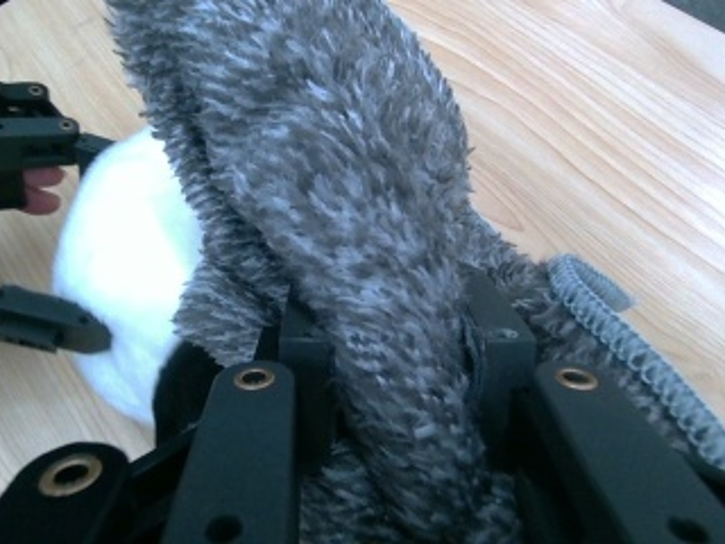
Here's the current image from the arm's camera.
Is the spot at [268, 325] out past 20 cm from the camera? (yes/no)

No

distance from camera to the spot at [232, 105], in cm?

8.8 cm

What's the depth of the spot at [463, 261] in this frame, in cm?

9.3 cm

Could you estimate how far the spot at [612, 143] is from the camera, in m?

0.277 m

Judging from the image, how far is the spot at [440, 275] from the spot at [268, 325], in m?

0.034 m

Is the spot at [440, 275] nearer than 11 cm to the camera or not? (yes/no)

Yes

